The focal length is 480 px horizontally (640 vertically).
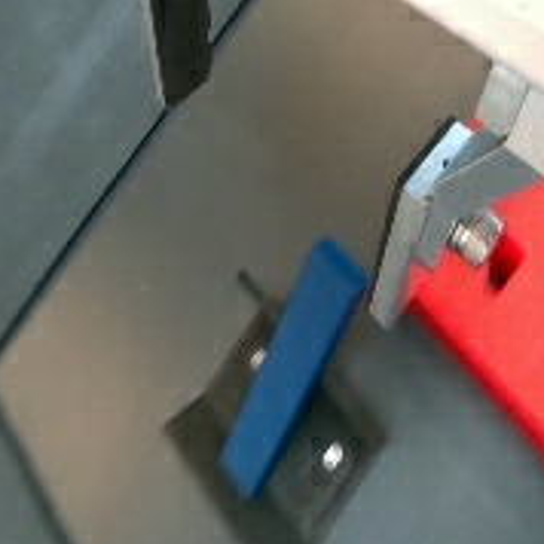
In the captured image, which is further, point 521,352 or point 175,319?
point 175,319

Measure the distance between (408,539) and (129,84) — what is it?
354 mm

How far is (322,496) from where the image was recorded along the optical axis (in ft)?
1.115

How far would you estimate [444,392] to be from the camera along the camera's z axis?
0.340 meters

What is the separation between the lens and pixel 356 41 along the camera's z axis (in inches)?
16.03

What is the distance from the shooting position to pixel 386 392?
35.0 cm

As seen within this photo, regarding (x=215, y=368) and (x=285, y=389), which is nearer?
(x=285, y=389)

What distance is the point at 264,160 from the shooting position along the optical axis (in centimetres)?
40.7

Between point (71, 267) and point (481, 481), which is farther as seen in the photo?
point (71, 267)

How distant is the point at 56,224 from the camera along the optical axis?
0.424 metres

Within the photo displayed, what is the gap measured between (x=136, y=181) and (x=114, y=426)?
0.538 ft

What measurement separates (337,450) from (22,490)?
0.264 metres

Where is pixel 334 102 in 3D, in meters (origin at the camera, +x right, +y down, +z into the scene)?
(0.052, -0.107, 0.402)

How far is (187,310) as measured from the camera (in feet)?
1.304

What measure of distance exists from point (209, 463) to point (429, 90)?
27.6cm

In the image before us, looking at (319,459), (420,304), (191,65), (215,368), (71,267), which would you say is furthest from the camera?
(71,267)

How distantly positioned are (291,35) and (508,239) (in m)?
0.228

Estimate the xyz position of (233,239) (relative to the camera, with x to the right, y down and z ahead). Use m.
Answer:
(-0.032, -0.020, 0.400)

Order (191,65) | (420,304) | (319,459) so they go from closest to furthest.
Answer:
(191,65), (420,304), (319,459)

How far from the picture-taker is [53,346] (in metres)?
0.422

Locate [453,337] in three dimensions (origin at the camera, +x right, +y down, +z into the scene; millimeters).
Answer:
(113, 31, 301)

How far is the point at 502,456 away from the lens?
0.325 m

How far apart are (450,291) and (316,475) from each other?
0.441 feet
